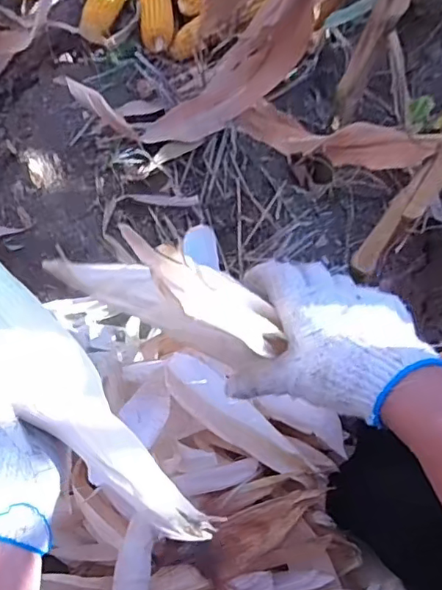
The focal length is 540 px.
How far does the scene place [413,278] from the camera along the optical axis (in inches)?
38.27

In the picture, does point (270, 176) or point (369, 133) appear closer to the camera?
point (369, 133)

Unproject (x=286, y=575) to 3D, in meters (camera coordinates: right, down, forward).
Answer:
(0.075, 0.302, 0.543)

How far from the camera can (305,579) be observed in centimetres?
53.6

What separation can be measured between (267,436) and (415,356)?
28.1 cm

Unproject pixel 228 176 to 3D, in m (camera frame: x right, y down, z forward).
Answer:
(0.001, -0.165, 0.960)

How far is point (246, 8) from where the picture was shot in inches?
39.55

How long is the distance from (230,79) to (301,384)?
2.270 ft

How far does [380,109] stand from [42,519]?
3.329 ft

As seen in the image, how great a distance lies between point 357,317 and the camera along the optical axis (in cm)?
38.0

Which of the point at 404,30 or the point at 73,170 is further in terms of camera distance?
the point at 404,30

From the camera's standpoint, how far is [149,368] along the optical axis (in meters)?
0.673

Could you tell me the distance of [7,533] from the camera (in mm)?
238

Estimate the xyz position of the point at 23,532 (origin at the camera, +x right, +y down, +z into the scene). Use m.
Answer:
(-0.101, 0.121, 0.245)

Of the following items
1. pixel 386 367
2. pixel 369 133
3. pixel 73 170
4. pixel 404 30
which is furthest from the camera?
pixel 404 30

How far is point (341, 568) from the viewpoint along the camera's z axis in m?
0.540

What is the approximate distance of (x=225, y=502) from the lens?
1.867 ft

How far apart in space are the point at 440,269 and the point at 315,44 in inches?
17.78

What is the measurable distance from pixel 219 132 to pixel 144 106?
0.424 ft

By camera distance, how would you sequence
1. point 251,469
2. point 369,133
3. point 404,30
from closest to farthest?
point 251,469
point 369,133
point 404,30

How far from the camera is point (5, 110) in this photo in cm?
99.3

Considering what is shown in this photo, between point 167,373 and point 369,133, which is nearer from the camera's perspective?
point 167,373

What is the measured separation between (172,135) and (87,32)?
221mm
